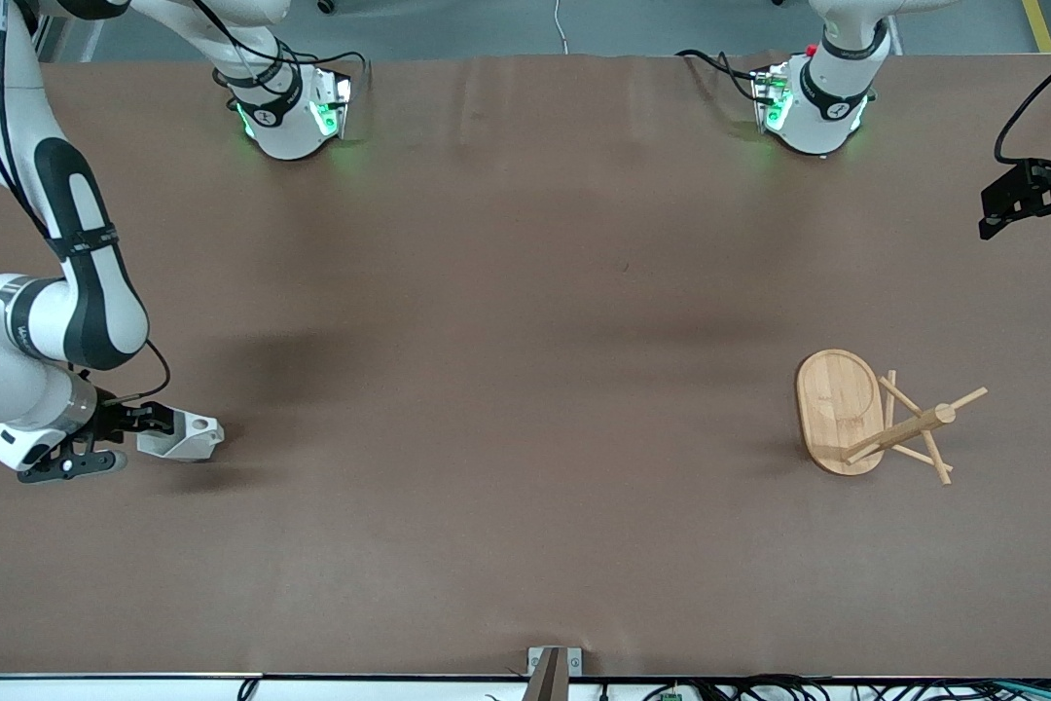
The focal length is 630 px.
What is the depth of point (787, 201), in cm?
124.2
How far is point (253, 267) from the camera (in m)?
1.22
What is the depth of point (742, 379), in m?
1.12
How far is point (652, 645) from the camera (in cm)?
97.0
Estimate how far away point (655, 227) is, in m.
1.23
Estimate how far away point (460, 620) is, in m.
0.99
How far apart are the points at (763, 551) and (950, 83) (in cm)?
106.9
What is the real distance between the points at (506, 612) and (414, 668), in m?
0.16
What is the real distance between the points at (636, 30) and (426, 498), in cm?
212.8
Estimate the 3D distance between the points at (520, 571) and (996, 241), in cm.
107.5
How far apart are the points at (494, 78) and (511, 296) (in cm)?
50.8
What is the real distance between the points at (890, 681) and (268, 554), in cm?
98.4
